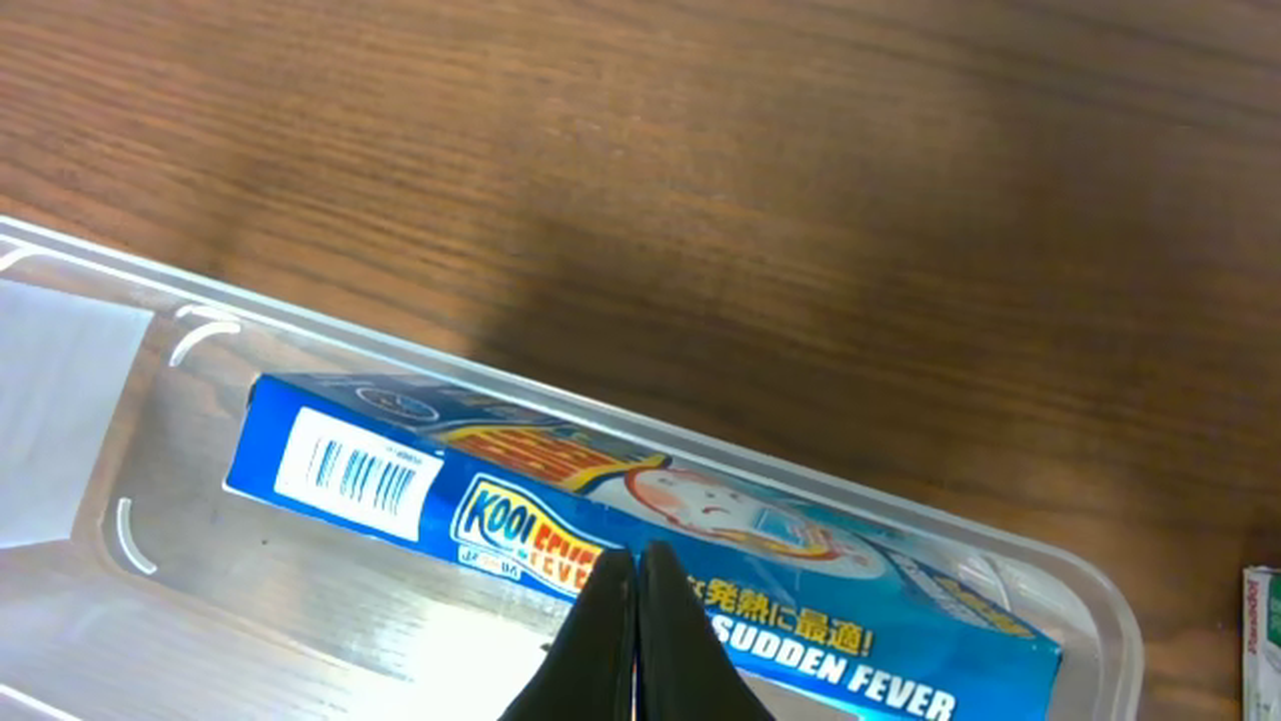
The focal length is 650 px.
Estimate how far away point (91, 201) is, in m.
0.265
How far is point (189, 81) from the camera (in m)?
0.266
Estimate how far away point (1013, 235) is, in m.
0.226
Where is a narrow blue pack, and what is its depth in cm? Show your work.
Position in the image: (403, 457)
Edges: (247, 418), (1052, 679)
Apparent size = √((1052 − 247)² + (679 − 418)²) = 846 px
Real size ≈ 16.5 cm
Depth = focal length × real size / apparent size = 650 × 16.5 / 846 = 12.7 cm
